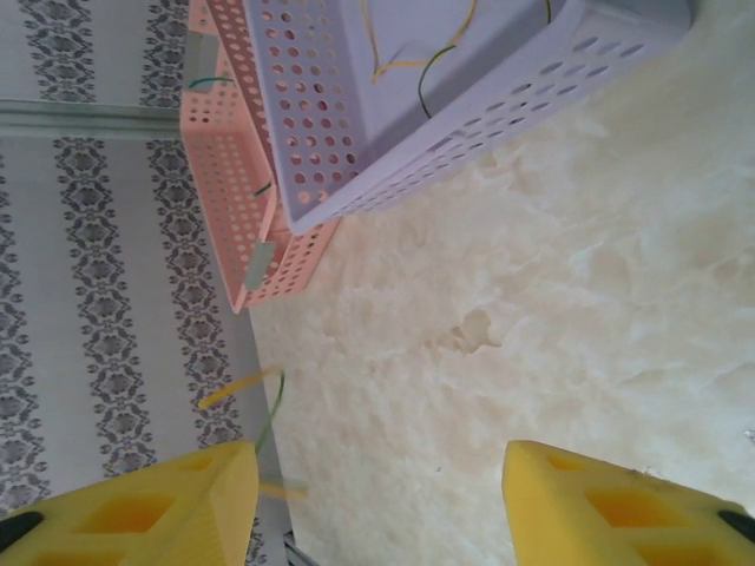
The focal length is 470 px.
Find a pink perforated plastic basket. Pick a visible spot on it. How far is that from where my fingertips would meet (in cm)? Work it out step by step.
Where the fingertips would meet: at (380, 463), depth ≈ 9.3 cm
Pink perforated plastic basket: at (224, 117), depth ≈ 61.4 cm
Ahead = object depth - fingertip depth = 61.4 - 9.3 = 52.1 cm
Right of the fingertips ≈ -20.4 cm
Down from the fingertips ≈ -26.2 cm
Distance = sqrt(ahead^2 + right^2 + down^2) = sqrt(52.1^2 + (-20.4)^2 + (-26.2)^2) = 61.8 cm
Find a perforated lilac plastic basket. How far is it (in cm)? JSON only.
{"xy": [358, 146], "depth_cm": 37.3}
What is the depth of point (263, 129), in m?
0.377
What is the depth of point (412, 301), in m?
0.364
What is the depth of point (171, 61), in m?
0.673
